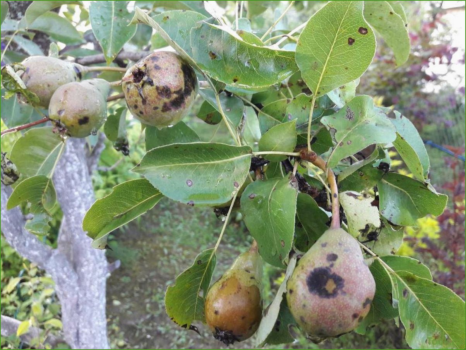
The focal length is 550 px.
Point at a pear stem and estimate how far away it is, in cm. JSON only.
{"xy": [329, 180], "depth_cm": 35.5}
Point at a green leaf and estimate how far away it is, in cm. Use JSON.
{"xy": [197, 171], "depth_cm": 34.9}
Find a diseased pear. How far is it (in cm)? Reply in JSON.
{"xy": [331, 286], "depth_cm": 31.0}
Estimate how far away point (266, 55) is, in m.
0.344
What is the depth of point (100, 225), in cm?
37.8
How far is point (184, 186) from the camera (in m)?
0.342
